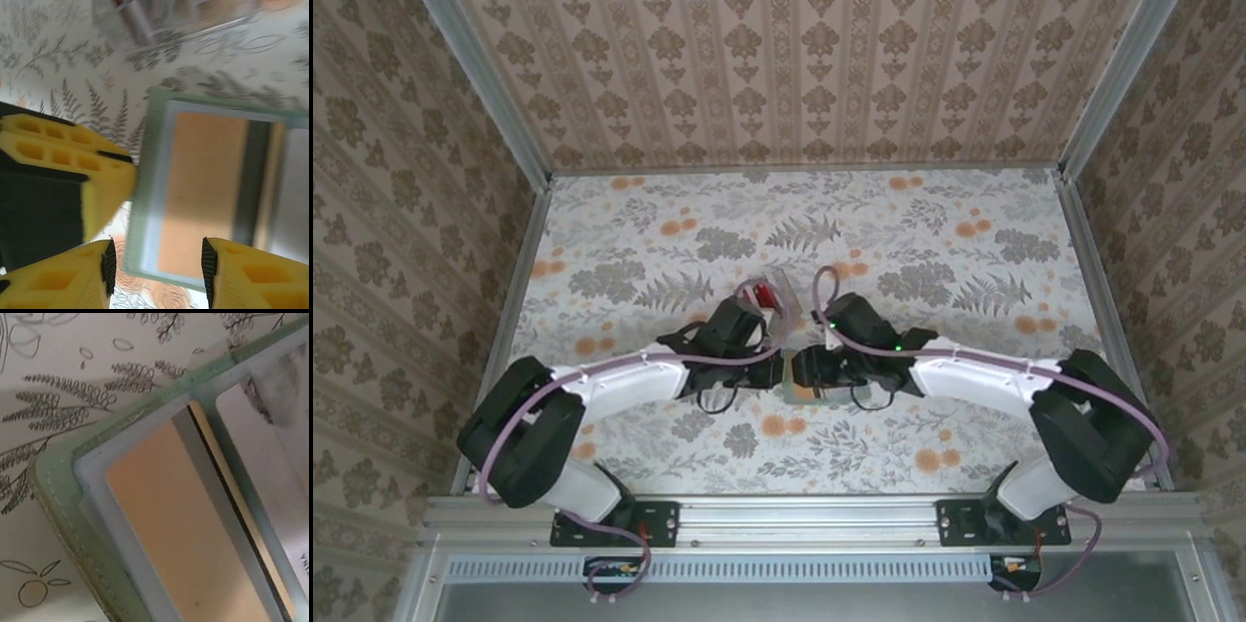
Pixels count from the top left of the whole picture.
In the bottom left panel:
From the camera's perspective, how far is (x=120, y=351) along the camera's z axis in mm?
140

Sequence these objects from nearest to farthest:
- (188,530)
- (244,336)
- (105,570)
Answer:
(105,570)
(188,530)
(244,336)

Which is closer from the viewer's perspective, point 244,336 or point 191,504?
point 191,504

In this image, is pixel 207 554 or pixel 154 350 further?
pixel 154 350

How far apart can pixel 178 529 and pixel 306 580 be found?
5.8 cm

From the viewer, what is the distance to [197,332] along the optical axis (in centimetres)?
15.5

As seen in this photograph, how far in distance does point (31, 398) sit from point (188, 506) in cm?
5.5

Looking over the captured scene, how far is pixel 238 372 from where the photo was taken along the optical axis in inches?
5.72

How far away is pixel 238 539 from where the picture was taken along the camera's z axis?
13.3 centimetres

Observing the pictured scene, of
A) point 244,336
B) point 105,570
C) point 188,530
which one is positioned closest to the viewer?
point 105,570

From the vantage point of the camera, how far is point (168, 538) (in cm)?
11.1

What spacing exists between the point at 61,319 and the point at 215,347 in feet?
0.187

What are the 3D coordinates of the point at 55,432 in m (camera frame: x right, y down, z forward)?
(-0.029, -0.010, 0.128)

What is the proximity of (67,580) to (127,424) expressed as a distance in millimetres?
51

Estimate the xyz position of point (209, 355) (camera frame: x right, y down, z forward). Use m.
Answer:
(0.019, -0.039, 0.158)

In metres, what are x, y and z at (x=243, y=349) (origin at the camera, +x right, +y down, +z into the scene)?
(0.033, -0.043, 0.165)

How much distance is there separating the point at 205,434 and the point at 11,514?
0.202 feet

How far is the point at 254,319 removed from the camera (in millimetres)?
169

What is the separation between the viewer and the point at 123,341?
0.461 ft

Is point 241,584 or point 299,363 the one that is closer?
point 241,584

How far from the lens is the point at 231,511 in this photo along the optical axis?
0.439 ft

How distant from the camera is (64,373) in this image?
130 millimetres
